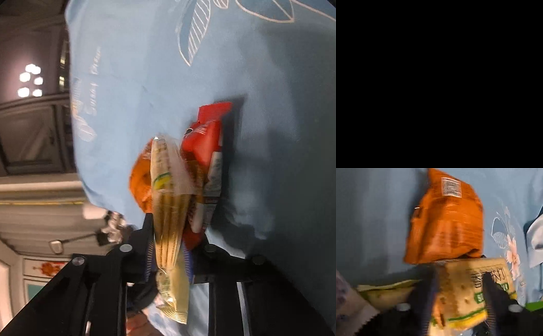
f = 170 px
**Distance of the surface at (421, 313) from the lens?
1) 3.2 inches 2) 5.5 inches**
1) 3.2 inches

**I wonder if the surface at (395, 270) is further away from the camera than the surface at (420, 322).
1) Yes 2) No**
1) Yes

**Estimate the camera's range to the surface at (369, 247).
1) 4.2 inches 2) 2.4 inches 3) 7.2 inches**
1) 4.2 inches

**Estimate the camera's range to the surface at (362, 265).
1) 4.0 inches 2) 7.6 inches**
1) 4.0 inches

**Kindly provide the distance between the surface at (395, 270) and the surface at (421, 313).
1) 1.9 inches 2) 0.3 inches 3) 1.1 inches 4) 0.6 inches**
1) 1.9 inches

